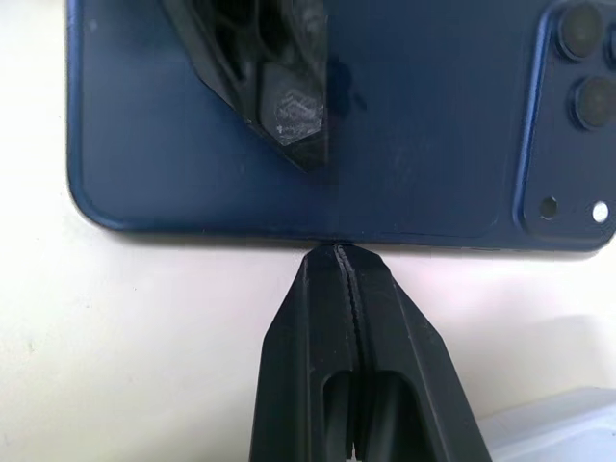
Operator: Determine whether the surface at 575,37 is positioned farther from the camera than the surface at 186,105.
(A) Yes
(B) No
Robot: (A)
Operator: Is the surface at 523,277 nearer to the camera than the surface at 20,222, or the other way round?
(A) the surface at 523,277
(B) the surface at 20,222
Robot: (B)
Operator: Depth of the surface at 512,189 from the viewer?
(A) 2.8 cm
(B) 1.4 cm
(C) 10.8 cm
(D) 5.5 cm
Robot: (C)
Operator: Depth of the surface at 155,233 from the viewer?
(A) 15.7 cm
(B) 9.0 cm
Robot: (B)
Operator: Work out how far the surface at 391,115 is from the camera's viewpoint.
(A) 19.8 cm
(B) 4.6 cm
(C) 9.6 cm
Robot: (C)
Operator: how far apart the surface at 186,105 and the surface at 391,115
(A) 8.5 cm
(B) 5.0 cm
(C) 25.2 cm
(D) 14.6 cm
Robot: (B)
